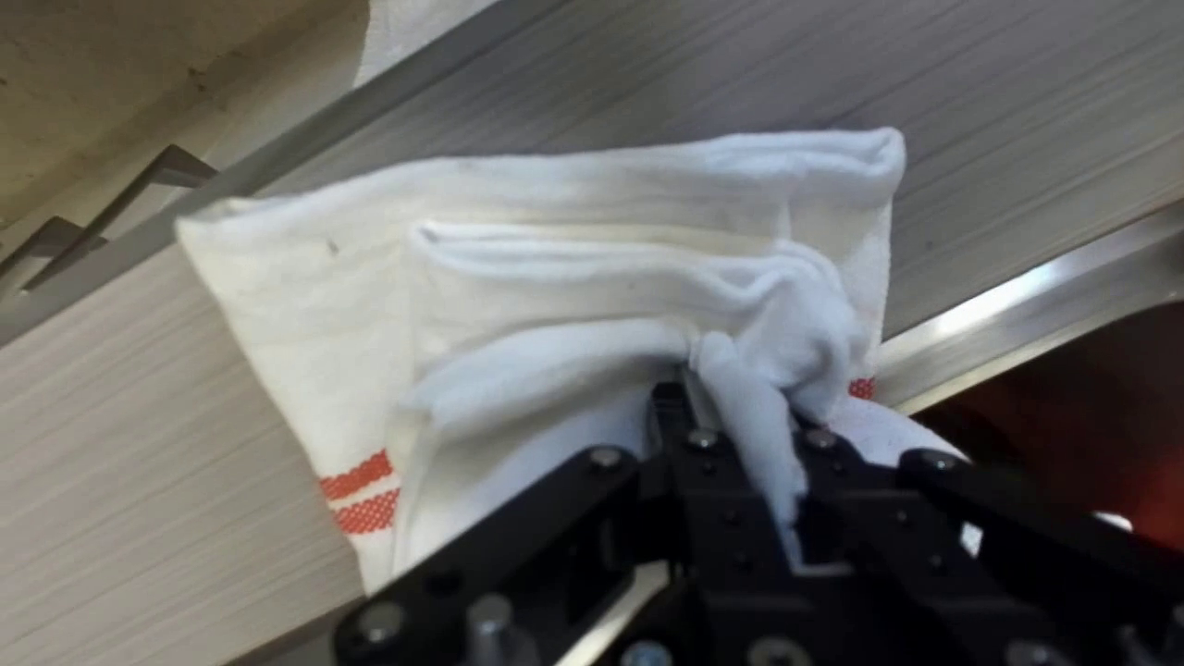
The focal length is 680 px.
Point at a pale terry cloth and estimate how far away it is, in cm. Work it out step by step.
Location: (466, 299)
Edges: (270, 394), (883, 303)
Span in the image = sqrt((883 - 270)^2 + (394 - 303)^2) = 620 px
Actual span ≈ 14.2 cm
Depth = focal length * actual span / span in the image = 680 * 14.2 / 620 = 15.6 cm
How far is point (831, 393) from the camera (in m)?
0.149
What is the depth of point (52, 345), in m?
0.142
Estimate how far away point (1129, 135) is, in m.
0.157
